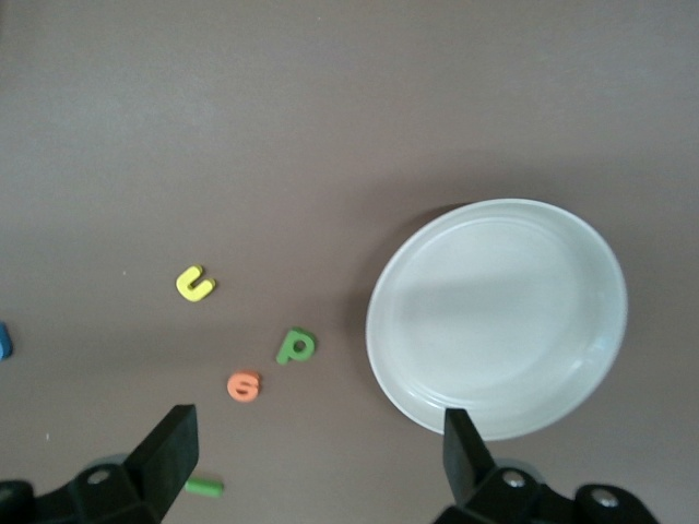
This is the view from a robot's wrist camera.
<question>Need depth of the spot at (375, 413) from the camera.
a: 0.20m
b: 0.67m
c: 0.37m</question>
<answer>c</answer>
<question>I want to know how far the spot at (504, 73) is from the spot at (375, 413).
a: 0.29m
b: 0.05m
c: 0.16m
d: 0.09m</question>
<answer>a</answer>
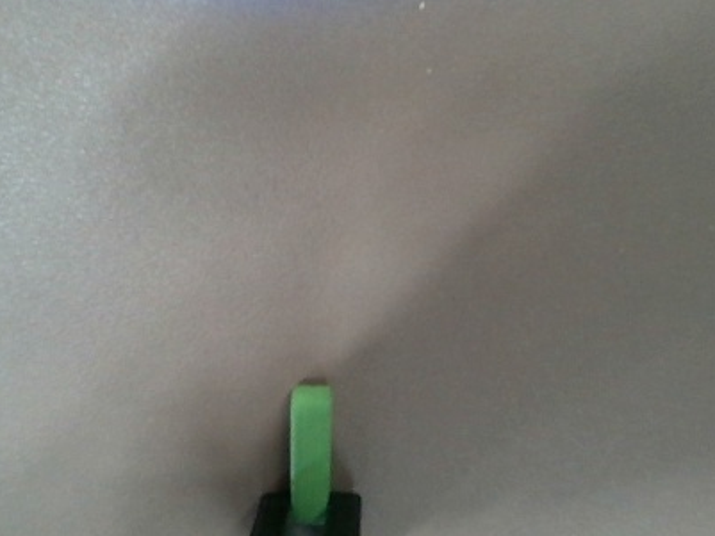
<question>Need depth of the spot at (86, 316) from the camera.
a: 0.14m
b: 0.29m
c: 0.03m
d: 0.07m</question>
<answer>a</answer>
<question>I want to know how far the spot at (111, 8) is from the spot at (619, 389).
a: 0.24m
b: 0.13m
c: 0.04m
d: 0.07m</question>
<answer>b</answer>
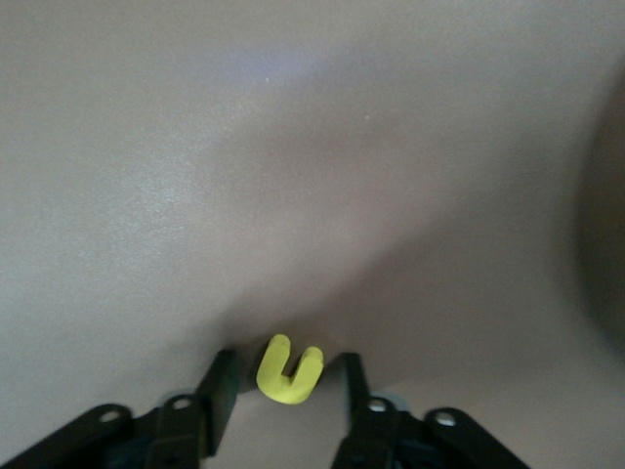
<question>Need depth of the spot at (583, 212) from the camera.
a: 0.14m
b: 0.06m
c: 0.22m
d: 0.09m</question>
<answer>a</answer>
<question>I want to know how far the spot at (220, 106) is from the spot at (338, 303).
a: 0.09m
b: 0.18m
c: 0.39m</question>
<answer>a</answer>
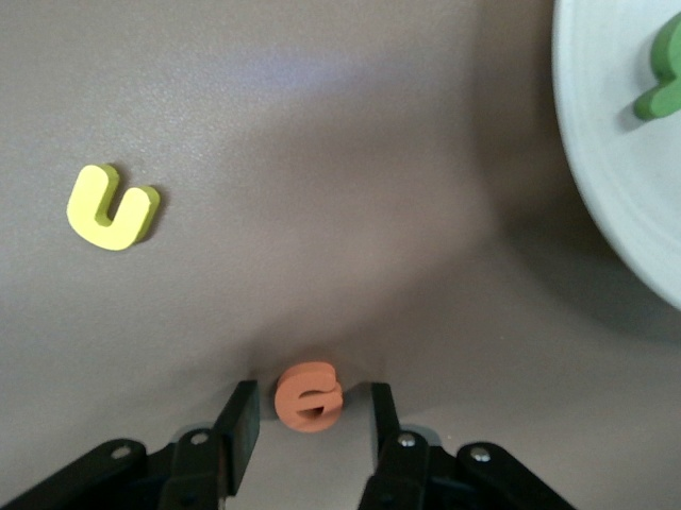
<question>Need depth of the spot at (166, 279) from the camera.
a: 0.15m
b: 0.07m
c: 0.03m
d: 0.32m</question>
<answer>a</answer>
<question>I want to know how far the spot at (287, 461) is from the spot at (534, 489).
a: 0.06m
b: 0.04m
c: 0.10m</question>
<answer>c</answer>
